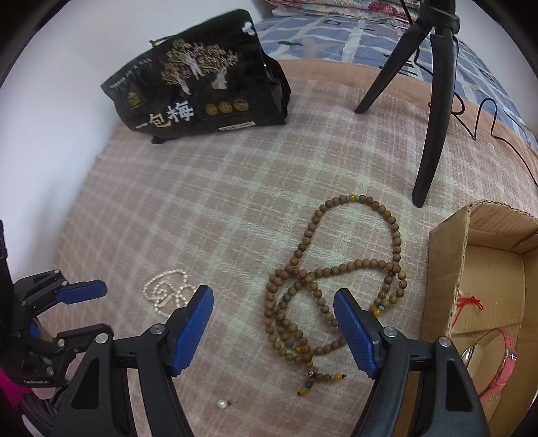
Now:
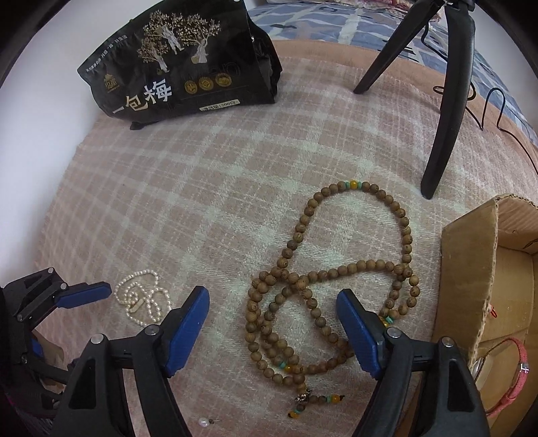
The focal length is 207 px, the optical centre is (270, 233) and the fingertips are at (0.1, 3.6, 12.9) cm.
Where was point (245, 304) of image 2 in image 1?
[263, 296]
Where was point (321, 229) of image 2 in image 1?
[326, 234]
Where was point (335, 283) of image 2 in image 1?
[337, 278]
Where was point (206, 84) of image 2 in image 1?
[225, 108]
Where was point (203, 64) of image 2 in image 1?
[223, 90]
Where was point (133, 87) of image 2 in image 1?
[157, 106]
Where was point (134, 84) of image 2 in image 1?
[157, 103]
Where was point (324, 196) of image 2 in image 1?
[328, 208]
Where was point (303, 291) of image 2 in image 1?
[310, 284]
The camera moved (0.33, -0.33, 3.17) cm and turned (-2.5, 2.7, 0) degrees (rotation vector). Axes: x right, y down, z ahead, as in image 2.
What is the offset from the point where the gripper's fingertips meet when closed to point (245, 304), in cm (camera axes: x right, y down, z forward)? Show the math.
Same point in image 1: (263, 296)
Lens distortion: small
Without the rotation = (263, 296) rotated by (2.5, -2.7, 0) degrees = (253, 286)
Shift in y = 286 - 304 = -18 px
Pixels from centre = 286 - 233 = 53 px
Depth = (focal length · move down - pixels from centre · move ahead) / shift = (207 · (-0.33) - 53 · 3.17) / (-18) = (-68.31 - 168.01) / (-18) = -236.32 / (-18) = 13.1 cm
Right of the camera ≈ -1.7 cm
Down from the camera ≈ 4.7 cm
From the fingertips = (right, down, depth) - fingertips = (-1.7, 4.7, 13.1) - (0.1, 3.6, 12.9) = (-1.8, 1.1, 0.2) cm
Would the fingertips close on that exact spot? maybe
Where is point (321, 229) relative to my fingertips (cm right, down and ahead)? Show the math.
Same point in image 1: (326, 234)
Lens distortion: small
Without the rotation = (326, 234) rotated by (2.5, -2.7, 0) degrees = (316, 225)
Shift in x = 316 - 321 = -5 px, too small to triangulate
Depth by eye ≈ 13.3 cm
Right of the camera = (x - centre x) · depth / focal length = (321 - 270) · 13.3 / 207 = 3.3 cm
Down from the camera = (y - centre y) · depth / focal length = (229 - 233) · 13.3 / 207 = -0.3 cm
From the fingertips = (right, down, depth) - fingertips = (3.3, -0.3, 13.3) - (0.1, 3.6, 12.9) = (3.2, -3.9, 0.4) cm
Would the fingertips close on that exact spot? no
